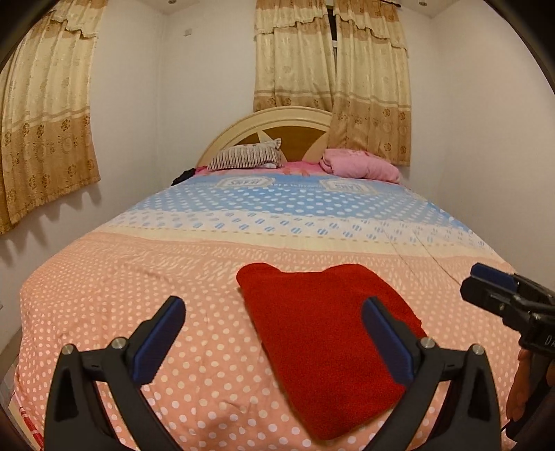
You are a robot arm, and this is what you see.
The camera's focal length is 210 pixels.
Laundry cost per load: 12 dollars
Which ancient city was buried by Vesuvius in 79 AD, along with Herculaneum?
Pompeii
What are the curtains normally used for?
Covering windows and blocking light
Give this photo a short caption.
Red cloth lying on a bed
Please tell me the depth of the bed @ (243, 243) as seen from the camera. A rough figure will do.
Around 54 cm.
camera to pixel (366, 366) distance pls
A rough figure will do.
Around 18 cm.
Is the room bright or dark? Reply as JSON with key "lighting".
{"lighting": "bright"}
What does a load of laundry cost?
A load of laundry costs 12 dollars.
